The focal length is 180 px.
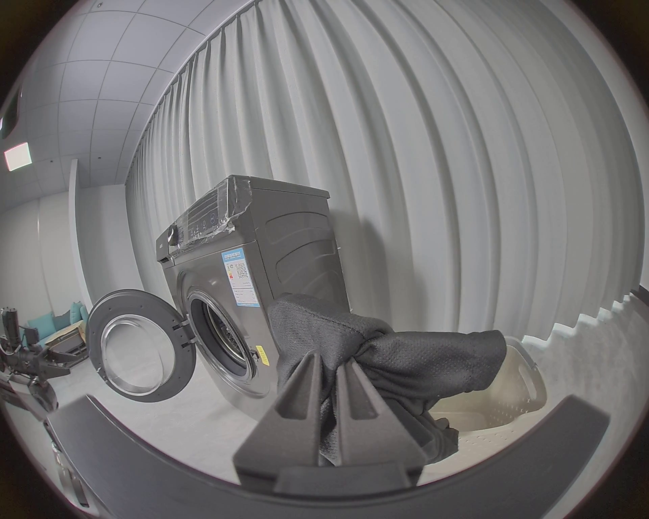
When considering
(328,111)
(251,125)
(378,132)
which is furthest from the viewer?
(251,125)

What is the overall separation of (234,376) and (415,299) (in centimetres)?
80.6

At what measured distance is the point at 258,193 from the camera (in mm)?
311

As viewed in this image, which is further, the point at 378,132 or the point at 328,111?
the point at 328,111

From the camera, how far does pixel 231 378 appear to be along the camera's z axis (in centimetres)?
50.0

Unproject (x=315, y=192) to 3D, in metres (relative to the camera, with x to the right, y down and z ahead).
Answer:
(-0.031, -0.208, 0.527)

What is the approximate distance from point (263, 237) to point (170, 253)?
37.1 cm

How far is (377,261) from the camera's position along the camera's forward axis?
2.425 ft

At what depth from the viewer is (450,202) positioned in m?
0.568

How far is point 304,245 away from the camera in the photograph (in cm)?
43.8

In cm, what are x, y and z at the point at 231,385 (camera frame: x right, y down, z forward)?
(-35.1, 47.3, 51.9)

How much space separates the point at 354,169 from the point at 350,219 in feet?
0.718

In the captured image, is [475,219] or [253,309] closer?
[253,309]

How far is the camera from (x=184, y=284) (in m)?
0.482

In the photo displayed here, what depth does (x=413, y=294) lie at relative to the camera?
29.50 inches

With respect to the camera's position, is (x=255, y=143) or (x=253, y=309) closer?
(x=253, y=309)

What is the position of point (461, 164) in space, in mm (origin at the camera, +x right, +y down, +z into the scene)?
(521, -360, 513)

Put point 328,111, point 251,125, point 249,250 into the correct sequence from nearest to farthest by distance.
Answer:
1. point 249,250
2. point 328,111
3. point 251,125

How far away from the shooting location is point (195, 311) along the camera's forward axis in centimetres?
52.1

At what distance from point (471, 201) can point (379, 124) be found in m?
0.488

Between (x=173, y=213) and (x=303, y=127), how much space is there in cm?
148.0

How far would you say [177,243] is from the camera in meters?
0.387

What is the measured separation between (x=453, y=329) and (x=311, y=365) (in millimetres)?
890
